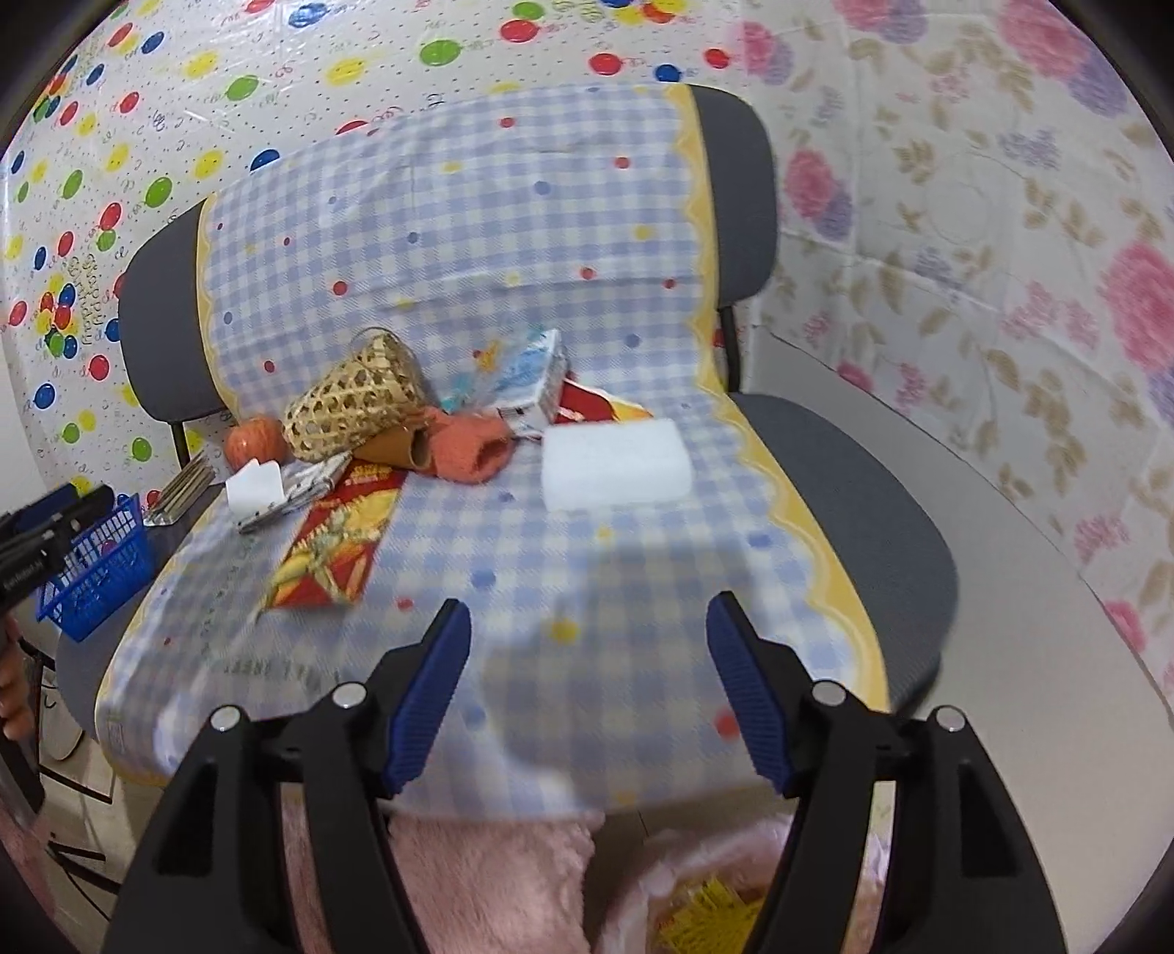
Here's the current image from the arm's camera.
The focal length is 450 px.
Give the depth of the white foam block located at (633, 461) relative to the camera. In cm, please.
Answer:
about 30.2 centimeters
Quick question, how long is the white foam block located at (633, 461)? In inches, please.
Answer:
about 3.9 inches
